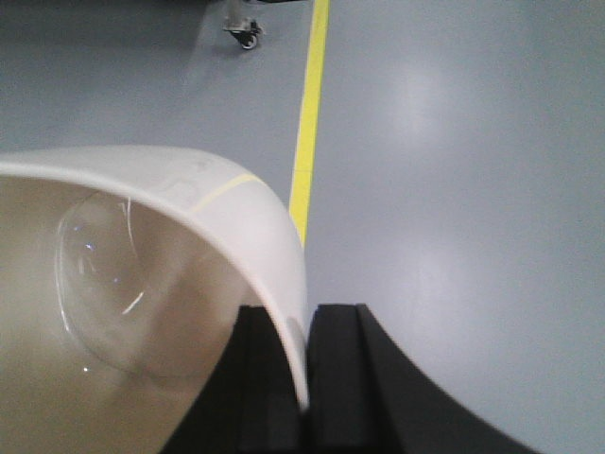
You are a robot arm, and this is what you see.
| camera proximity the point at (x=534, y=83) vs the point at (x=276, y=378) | The point at (x=276, y=378). |
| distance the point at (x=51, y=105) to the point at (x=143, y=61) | 0.35 m. |
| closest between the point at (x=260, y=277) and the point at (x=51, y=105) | The point at (x=260, y=277). |
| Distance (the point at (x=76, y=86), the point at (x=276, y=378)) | 1.78 m. |
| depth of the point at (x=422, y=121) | 1.50 m. |
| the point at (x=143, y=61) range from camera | 1.70 m. |
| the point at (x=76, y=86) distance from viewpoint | 1.63 m. |
